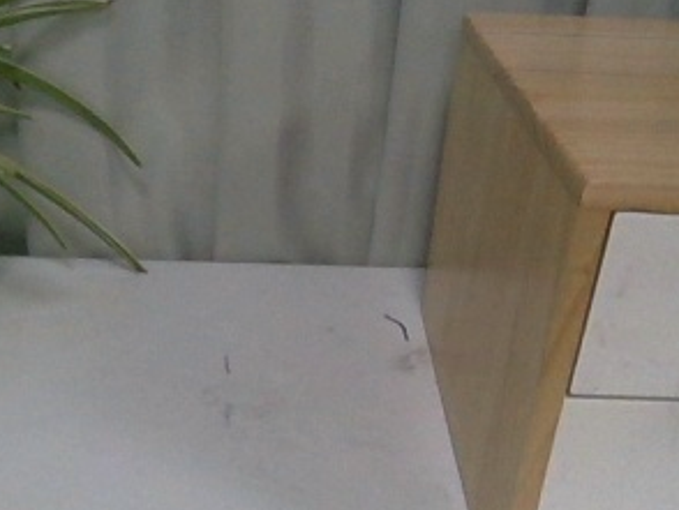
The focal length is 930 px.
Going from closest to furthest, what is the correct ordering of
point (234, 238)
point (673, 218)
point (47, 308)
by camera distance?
point (673, 218)
point (47, 308)
point (234, 238)

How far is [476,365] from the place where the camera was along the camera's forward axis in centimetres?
48.0

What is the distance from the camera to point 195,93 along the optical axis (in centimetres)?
64.6

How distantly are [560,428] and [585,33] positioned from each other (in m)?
0.256

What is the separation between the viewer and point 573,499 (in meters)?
0.401

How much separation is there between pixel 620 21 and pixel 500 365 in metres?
0.253

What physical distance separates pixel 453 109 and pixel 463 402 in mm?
177

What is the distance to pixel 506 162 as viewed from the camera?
43.6cm

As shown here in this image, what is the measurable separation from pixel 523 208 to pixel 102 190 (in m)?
0.372

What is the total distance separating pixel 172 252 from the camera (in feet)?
2.315

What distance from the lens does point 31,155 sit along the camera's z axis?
653 mm

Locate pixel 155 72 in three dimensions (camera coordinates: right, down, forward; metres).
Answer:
(-0.127, -0.125, 0.637)

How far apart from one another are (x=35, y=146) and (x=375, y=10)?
0.837 ft

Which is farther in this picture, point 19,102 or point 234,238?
point 234,238

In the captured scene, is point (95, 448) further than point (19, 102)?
No

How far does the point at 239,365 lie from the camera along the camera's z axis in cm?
58.6

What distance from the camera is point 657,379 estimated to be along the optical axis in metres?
0.373

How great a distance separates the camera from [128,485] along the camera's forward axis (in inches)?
18.80

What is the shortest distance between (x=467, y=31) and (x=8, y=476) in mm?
358

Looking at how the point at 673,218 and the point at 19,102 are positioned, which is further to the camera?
the point at 19,102

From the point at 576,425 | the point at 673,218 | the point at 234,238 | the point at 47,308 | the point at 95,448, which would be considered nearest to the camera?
the point at 673,218

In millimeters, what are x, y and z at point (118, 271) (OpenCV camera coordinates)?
(-167, 12, 686)

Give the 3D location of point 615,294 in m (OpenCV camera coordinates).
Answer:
(0.102, 0.015, 0.353)
